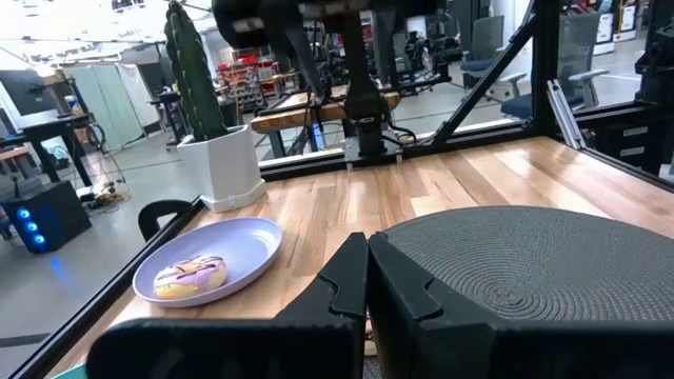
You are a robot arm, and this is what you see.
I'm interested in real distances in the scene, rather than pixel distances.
- pixel (20,165) ↔ pixel (449,53) distance: 371 cm
- pixel (95,137) ↔ pixel (92,276) distance: 204 cm
- pixel (110,178) ↔ pixel (632,300) distance: 427 cm
- pixel (95,137) depth (from camera): 356 cm
- pixel (449,53) distance from viewpoint: 212 cm
- pixel (110,178) camera distance: 360 cm
- camera depth of pixel (92,276): 217 cm
- camera-to-pixel (400,200) distance: 57 cm
